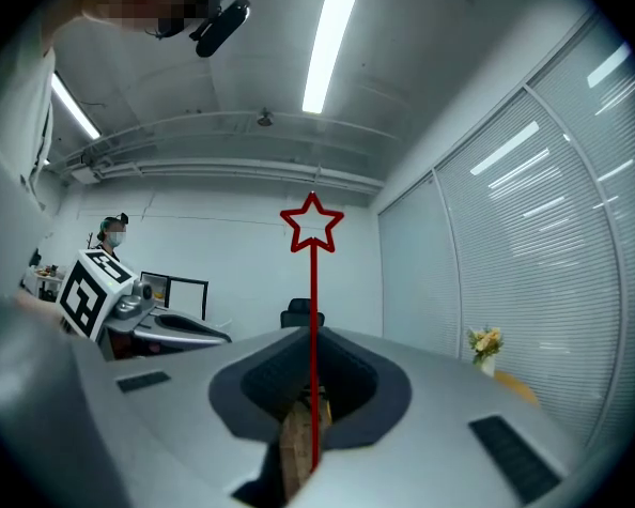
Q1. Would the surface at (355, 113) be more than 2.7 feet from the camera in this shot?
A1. Yes.

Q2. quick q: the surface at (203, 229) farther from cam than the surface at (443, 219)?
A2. Yes.

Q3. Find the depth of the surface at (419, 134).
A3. 4.6 feet.

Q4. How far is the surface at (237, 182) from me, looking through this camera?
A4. 7.7 feet.

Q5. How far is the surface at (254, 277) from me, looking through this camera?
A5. 6.8 feet.

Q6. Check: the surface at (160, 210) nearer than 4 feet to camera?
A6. No.

